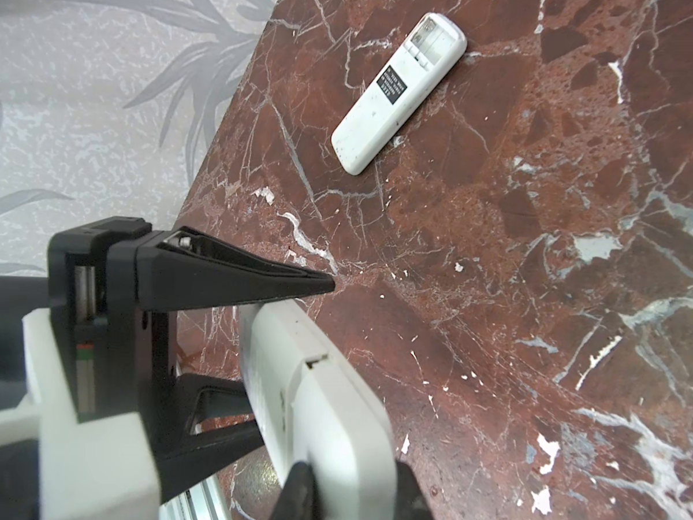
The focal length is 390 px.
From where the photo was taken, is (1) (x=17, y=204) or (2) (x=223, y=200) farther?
(1) (x=17, y=204)

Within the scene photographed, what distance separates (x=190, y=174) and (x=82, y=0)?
10.47 inches

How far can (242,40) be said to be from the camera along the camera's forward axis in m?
0.646

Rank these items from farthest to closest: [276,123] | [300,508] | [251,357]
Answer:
[276,123]
[251,357]
[300,508]

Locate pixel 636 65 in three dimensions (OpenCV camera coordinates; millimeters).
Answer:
(160, -101, 215)

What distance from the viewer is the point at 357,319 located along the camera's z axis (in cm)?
30.9

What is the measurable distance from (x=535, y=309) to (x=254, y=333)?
0.157 meters

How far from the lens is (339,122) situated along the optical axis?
393 mm

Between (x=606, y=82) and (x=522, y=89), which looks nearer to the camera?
(x=606, y=82)

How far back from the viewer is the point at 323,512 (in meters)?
0.085

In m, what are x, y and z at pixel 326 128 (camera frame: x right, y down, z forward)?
(-0.021, -0.127, 0.405)

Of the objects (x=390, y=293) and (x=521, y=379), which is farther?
(x=390, y=293)

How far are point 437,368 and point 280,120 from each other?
1.143ft

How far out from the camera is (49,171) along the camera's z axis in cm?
58.9

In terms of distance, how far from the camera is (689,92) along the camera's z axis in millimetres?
195

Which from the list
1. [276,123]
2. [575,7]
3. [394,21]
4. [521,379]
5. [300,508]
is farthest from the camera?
[276,123]

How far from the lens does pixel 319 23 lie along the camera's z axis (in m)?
0.469

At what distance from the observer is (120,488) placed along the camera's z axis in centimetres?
7.9

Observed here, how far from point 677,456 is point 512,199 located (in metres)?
0.143

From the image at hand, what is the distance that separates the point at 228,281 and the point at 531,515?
0.606ft

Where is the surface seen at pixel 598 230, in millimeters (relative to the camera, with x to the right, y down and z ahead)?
(134, -15, 208)

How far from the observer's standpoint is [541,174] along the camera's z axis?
23.7cm

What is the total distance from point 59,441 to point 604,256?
233 mm
